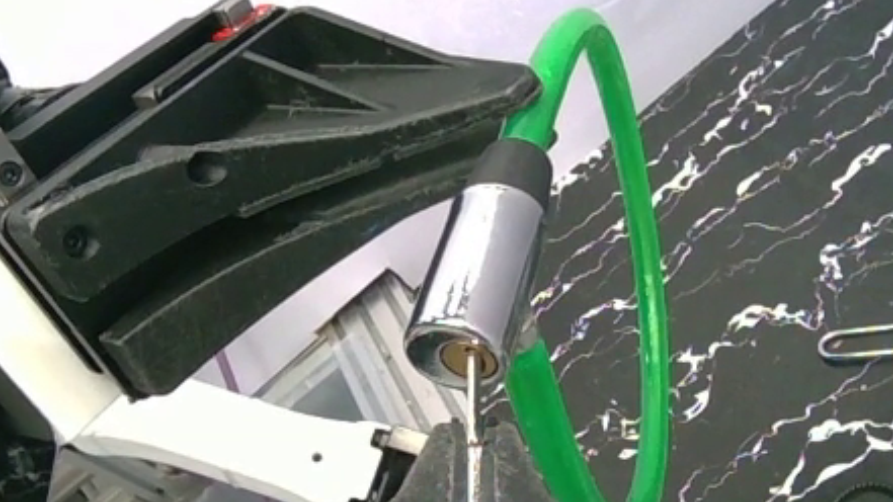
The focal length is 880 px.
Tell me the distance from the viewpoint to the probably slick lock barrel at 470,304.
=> about 16.4 cm
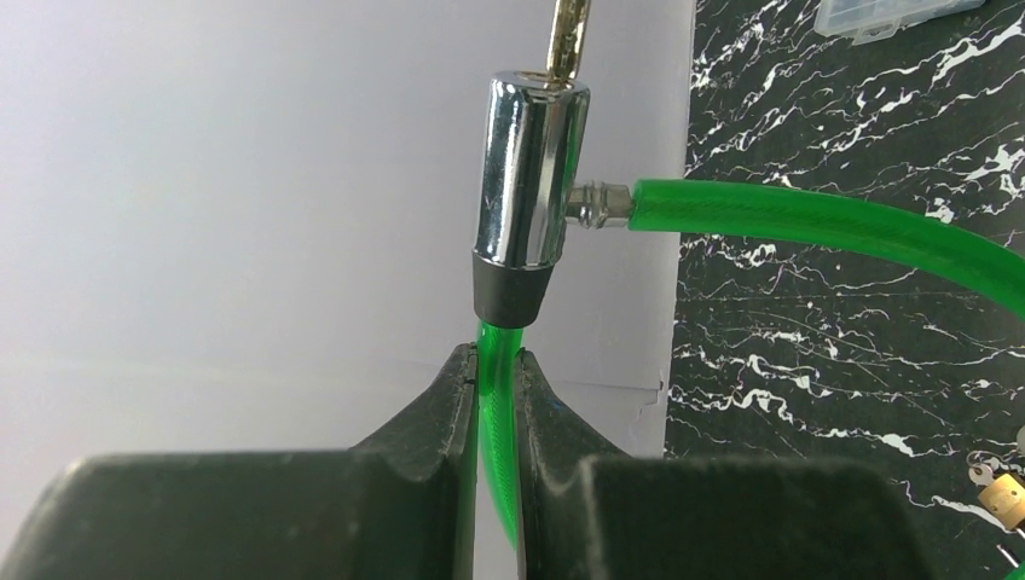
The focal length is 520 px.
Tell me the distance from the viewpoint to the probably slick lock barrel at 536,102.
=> about 10.1 cm
